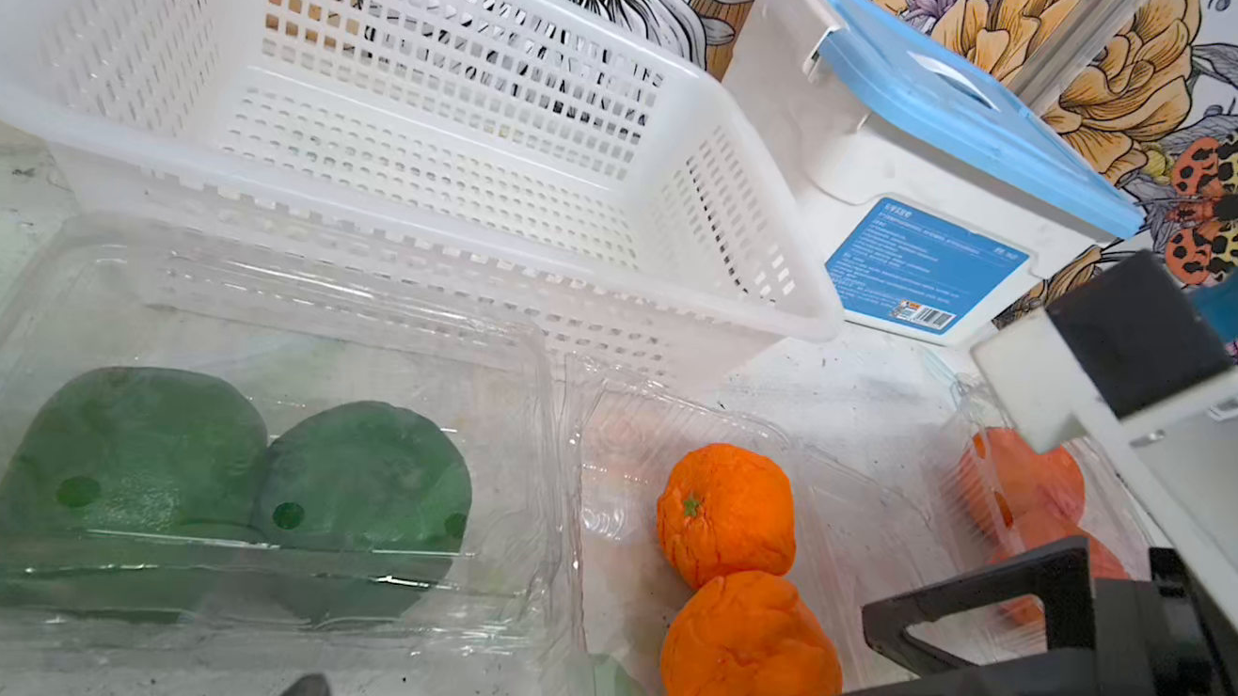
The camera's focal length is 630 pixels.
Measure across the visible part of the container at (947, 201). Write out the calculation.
True size ~ 32.2 cm
Opposite edges: (740, 36), (1025, 291)
Apparent size = sqrt((1025 - 740)**2 + (291 - 36)**2) = 382 px
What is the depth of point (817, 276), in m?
0.337
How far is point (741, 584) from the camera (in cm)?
25.3
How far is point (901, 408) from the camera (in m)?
0.497
